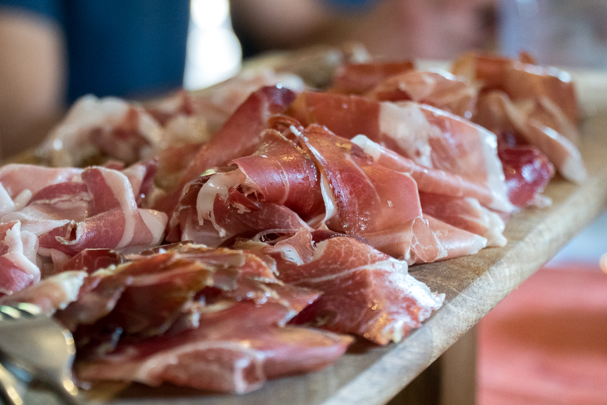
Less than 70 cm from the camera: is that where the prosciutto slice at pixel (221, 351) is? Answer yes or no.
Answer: Yes.
